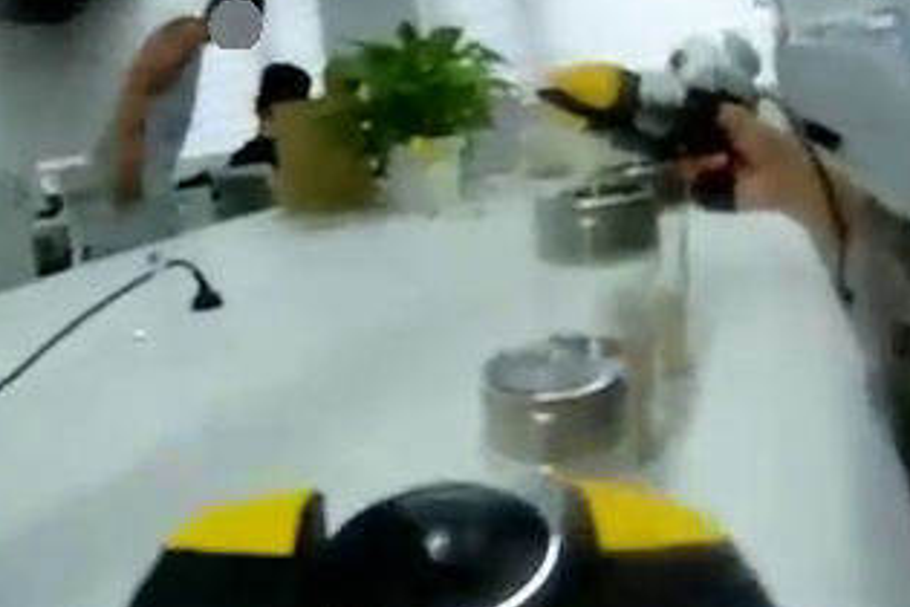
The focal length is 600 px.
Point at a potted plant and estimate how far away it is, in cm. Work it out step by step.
Position in the image: (423, 88)
Opposite edges: (365, 147), (500, 69)
Size in pixels = √((500 - 365)² + (147 - 69)²) = 156 px
Real size ≈ 31.2 cm
Distance from the camera = focal length · real size / size in pixels = 600 · 31.2 / 156 = 120.0 cm
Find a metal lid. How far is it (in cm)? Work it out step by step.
Position in the image: (559, 394)
Opposite edges: (483, 400), (628, 400)
Size in pixels = 628 - 483 = 145 px
Real size ≈ 4.0 cm
Distance from the camera = focal length · real size / size in pixels = 600 · 4.0 / 145 = 16.6 cm
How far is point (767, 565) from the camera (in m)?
0.167
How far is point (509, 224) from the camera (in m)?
0.896
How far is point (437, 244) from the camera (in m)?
0.815
